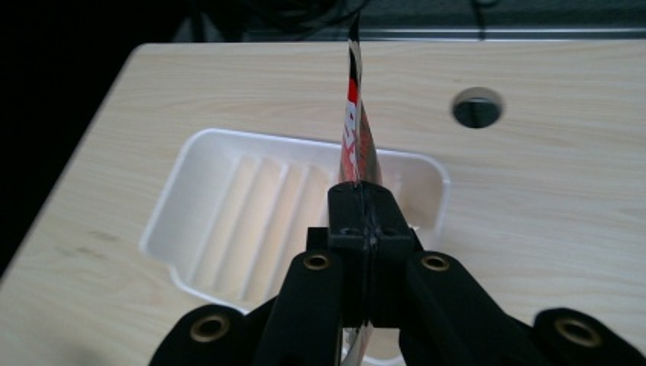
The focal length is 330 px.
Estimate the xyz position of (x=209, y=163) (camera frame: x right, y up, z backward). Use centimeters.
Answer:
(-10.9, 1.8, -31.9)

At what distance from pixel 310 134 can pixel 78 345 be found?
356 millimetres

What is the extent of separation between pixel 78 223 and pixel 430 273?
0.521m

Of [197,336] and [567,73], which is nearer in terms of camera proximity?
[197,336]

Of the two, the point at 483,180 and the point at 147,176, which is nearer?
the point at 483,180

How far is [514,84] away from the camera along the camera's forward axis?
32.4 cm

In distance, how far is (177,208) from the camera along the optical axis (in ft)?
0.987

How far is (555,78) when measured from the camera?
0.313m

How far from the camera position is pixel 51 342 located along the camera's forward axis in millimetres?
388

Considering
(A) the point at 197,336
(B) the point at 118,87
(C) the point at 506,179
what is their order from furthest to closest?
(B) the point at 118,87
(C) the point at 506,179
(A) the point at 197,336

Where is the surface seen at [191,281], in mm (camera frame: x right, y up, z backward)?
(-115, -86, -288)

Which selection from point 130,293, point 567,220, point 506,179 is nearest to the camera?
point 567,220

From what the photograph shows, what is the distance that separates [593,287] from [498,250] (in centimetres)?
6.6

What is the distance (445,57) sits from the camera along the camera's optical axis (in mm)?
360

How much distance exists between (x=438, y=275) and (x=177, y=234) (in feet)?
0.935

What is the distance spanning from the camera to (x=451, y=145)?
1.055 feet

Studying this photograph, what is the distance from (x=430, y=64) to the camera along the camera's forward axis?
363mm

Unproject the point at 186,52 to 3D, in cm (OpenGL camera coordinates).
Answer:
(-21.0, 20.1, -50.9)

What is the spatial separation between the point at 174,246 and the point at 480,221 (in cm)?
27.4

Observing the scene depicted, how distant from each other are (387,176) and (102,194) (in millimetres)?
400

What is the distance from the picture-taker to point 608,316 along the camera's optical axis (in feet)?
0.776

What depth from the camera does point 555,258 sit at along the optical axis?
0.260m

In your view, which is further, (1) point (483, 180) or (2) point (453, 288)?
(1) point (483, 180)
